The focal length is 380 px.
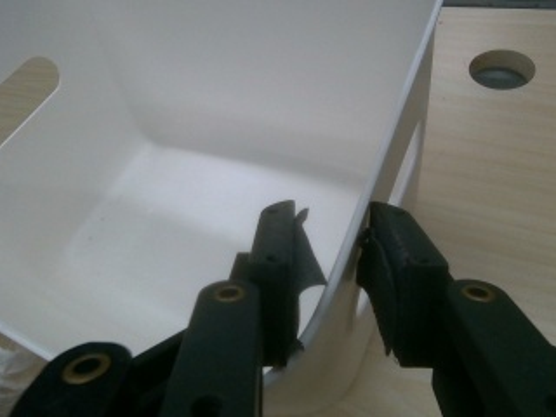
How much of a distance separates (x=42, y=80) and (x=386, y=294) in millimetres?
505

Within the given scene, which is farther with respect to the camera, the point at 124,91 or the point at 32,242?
the point at 124,91

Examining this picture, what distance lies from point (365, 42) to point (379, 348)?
0.170 metres

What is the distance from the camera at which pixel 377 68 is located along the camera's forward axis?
0.211 meters

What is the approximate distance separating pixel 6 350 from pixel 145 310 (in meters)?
0.101

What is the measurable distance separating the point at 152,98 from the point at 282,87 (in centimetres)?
11.3

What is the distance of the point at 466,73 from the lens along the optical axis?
30.4cm

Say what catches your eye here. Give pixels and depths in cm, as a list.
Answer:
- bin (146, 174): 31.2 cm

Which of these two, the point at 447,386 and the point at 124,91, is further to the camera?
the point at 124,91

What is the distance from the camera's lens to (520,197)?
23.8 cm

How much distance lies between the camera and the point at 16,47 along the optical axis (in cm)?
24.0

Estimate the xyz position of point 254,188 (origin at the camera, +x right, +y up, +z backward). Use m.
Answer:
(-0.017, 0.015, -0.284)

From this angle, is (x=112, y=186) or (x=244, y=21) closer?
(x=244, y=21)

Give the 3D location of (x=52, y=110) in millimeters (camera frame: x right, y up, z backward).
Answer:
(-156, 68, -269)

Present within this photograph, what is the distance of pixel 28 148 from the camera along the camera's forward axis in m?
0.264

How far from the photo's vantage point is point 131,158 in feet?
1.039

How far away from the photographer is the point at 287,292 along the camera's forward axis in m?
0.075

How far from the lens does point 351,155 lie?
0.260 metres
